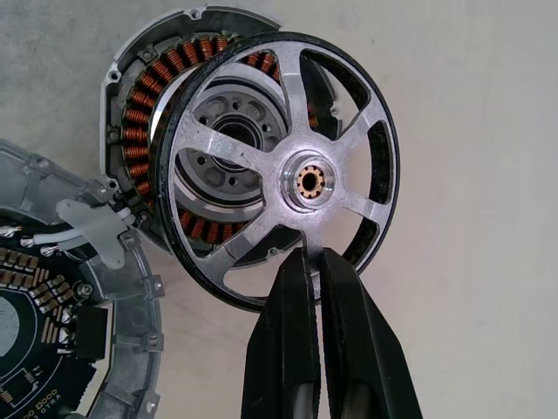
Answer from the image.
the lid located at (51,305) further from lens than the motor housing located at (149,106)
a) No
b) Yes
a) No
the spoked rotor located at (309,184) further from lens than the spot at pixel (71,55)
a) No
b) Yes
a) No
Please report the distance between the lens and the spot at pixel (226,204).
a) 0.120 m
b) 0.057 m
a) 0.120 m
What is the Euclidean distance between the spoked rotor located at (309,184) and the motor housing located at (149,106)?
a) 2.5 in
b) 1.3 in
a) 2.5 in
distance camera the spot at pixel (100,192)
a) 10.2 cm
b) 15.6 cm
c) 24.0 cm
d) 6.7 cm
a) 10.2 cm
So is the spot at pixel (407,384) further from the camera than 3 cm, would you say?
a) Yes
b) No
a) Yes
